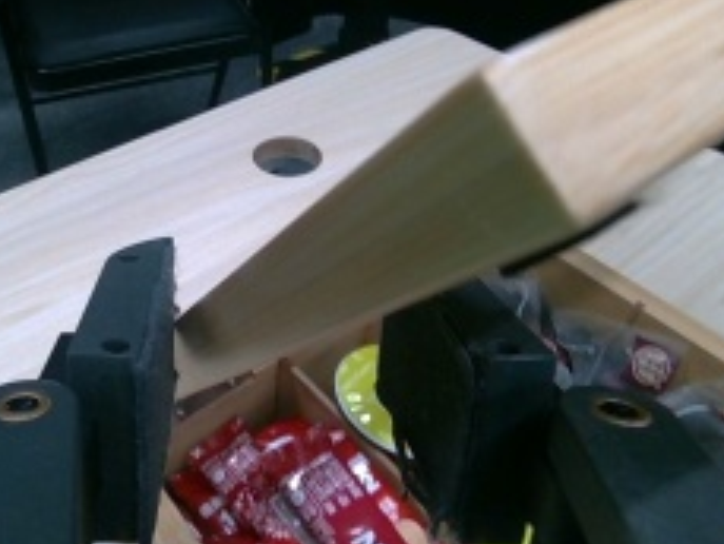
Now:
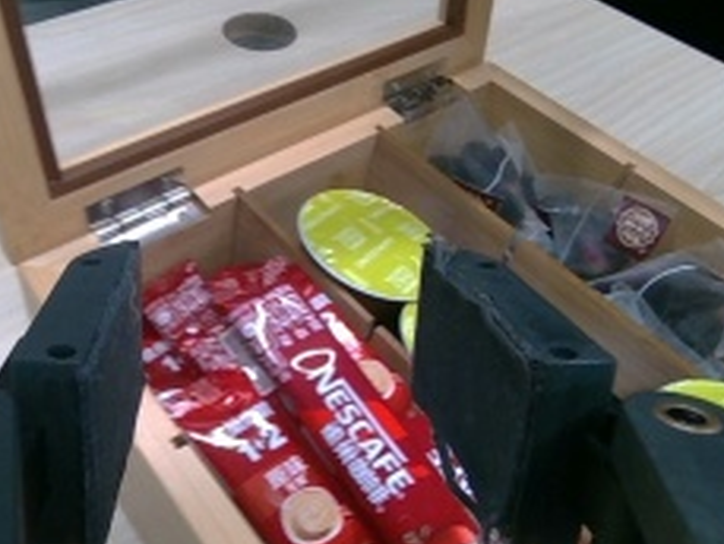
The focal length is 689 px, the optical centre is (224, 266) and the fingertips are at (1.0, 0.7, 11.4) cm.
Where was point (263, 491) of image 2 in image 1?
out of view
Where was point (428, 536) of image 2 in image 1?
out of view
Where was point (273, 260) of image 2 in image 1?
[315, 428]
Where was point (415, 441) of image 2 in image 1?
out of view
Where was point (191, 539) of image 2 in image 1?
out of view
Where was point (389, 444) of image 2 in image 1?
out of view
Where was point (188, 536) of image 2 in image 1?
out of view
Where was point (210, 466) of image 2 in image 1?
out of view
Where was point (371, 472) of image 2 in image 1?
out of view
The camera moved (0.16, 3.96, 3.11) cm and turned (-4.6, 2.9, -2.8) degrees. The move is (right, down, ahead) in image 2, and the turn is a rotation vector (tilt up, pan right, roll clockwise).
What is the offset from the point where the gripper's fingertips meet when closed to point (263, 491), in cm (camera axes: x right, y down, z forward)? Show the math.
Match in image 1: out of view, so can't triangulate
Depth ~ 17.3 cm
Right of the camera = (x - centre x) * depth / focal length = (263 - 224) * 17.3 / 689 = 1.0 cm
Down from the camera = (y - centre y) * depth / focal length = (491 - 266) * 17.3 / 689 = 5.6 cm
Offset = (right, down, depth) - fingertips = (1.0, 5.6, 17.3) - (1.0, 0.7, 11.4) = (0.0, 4.9, 5.9) cm
Would closing now pinch that exact spot? no
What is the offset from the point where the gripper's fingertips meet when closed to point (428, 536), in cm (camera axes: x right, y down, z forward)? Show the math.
Match in image 1: out of view, so can't triangulate
Depth ~ 16.2 cm
Right of the camera = (x - centre x) * depth / focal length = (428 - 224) * 16.2 / 689 = 4.8 cm
Down from the camera = (y - centre y) * depth / focal length = (536 - 266) * 16.2 / 689 = 6.3 cm
Offset = (right, down, depth) - fingertips = (4.8, 6.3, 16.2) - (1.0, 0.7, 11.4) = (3.8, 5.6, 4.8) cm
Would closing now pinch that exact spot? no
